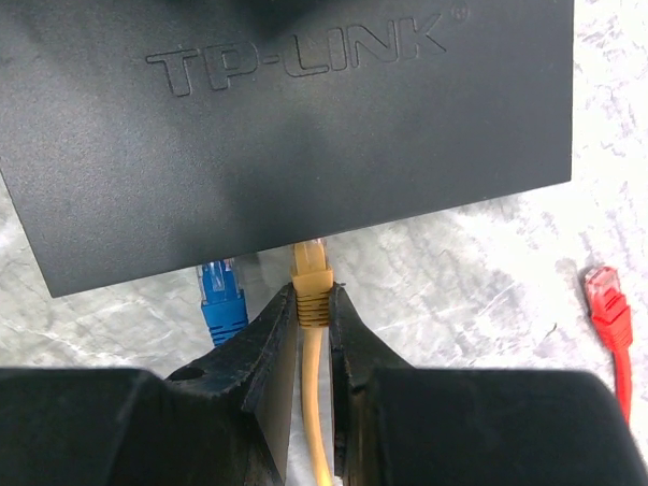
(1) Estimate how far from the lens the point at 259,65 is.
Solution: Around 11 centimeters.
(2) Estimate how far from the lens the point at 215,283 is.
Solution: Around 13 centimeters.
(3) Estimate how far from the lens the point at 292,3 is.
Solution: Around 10 centimeters.
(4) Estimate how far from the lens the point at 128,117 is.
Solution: Around 11 centimeters.
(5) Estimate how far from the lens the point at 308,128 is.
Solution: Around 11 centimeters.
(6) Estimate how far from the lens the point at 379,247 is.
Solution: Around 15 centimeters.
